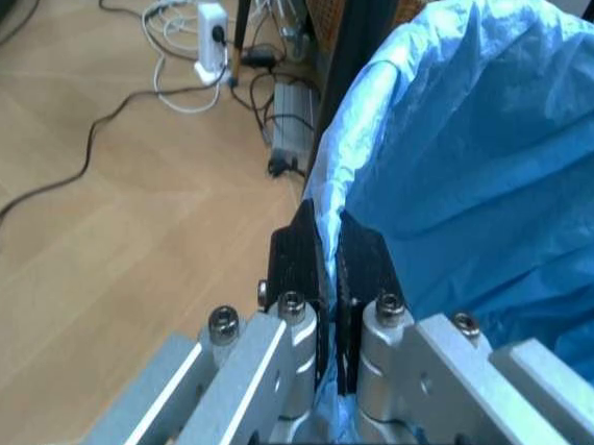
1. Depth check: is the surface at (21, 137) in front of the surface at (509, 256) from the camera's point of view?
No.
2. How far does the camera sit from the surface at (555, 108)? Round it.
0.18m.
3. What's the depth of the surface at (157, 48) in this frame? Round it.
1.12m.
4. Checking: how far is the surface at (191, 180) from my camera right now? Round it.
0.80m.
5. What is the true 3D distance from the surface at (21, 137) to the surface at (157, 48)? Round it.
0.48m.
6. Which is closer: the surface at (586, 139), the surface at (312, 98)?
The surface at (586, 139).
